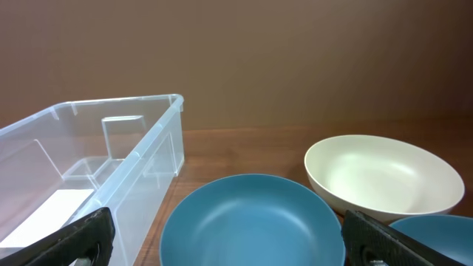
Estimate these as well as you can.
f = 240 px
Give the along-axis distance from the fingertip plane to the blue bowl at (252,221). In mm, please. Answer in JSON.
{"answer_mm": 183}
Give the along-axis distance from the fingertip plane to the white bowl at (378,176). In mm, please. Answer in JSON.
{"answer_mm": 266}
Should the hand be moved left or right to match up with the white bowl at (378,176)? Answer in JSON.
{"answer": "right"}
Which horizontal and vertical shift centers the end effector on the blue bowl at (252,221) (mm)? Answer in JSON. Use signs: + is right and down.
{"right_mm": 24, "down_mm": 183}
